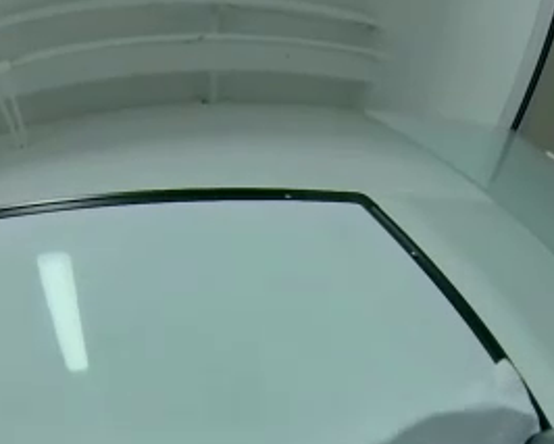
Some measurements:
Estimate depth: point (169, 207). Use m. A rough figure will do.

0.25 m

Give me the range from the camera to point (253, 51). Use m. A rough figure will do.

1.79 m

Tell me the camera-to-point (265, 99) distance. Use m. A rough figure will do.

2.14 m

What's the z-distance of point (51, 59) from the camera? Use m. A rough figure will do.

1.30 m

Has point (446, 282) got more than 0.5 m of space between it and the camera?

No

